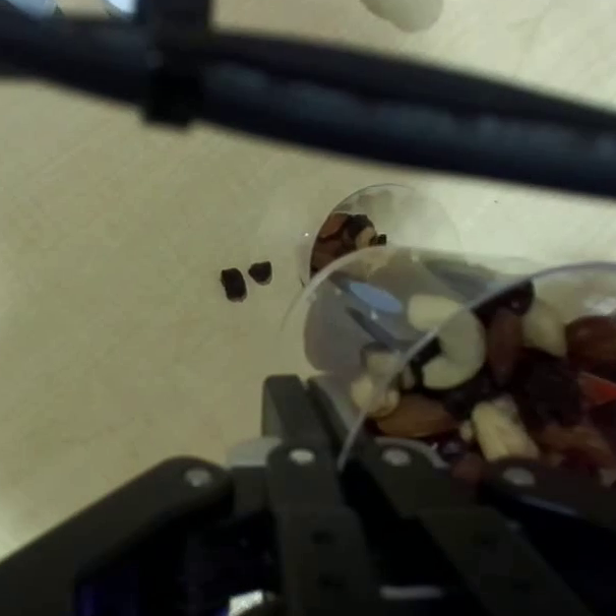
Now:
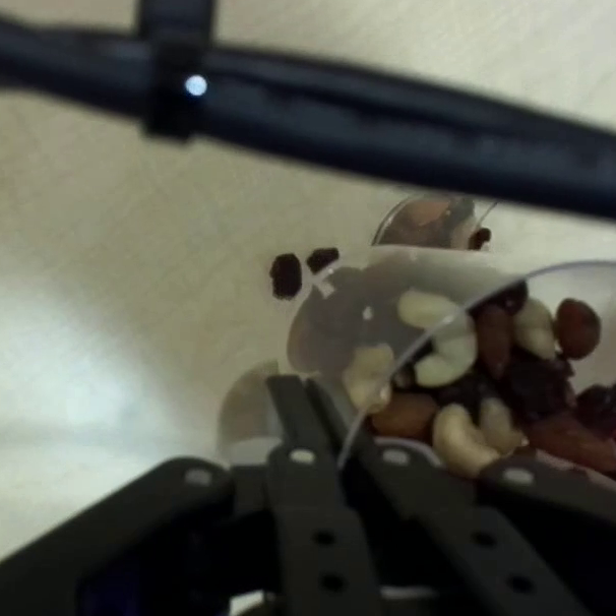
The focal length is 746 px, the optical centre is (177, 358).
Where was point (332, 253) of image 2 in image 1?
[267, 266]
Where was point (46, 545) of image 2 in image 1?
on the gripper
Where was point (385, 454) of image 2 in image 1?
on the gripper
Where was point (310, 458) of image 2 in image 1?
on the gripper
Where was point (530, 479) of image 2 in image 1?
on the gripper
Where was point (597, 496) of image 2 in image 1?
on the gripper
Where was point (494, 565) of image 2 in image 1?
on the gripper
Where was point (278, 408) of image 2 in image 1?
on the gripper
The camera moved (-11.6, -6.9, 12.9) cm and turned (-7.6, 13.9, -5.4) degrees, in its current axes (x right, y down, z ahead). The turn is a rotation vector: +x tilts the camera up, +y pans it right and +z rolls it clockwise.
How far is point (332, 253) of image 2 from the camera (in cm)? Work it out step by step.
Same point in image 1: (267, 266)
Lens distortion: small
Corrected for the turn = (267, 266) rotated by (7.6, -13.9, 5.4) degrees = (98, 164)
Disparity in x = 98 - 332 = -234 px
Pixels from centre = 98 - 177 = -79 px
Depth = (focal length × move right - pixels from centre × move ahead) / disparity = (746 × (-11.6) - (-79) × 12.9) / (-234) = (-8653.6 - (-1019.1)) / (-234) = -7634.5 / (-234) = 32.6 cm
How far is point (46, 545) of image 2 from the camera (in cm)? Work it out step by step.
Same point in image 1: it moves with the camera, so can't triangulate
Depth by eye ≈ 10.4 cm
